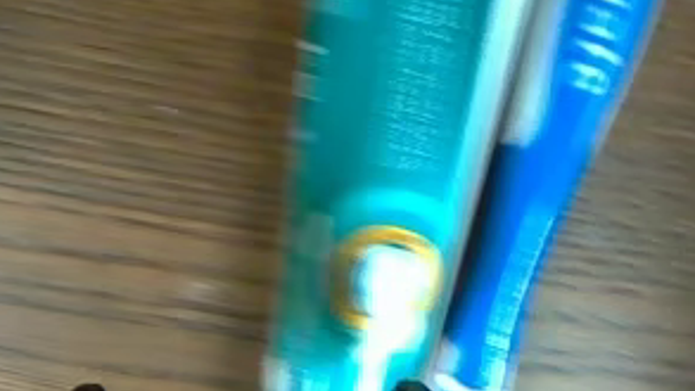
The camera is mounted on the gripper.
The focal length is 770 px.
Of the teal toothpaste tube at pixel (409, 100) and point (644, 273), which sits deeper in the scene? I think point (644, 273).
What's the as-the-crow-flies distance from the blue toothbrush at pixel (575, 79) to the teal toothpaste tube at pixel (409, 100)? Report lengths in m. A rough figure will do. About 0.02 m, straight-line.
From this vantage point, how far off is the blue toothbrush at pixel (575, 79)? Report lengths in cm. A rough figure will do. About 11 cm.
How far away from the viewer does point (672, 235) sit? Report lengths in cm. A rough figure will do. Approximately 13 cm.
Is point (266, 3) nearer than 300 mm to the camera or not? Yep
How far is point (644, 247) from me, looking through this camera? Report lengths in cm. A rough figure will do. 13 cm.
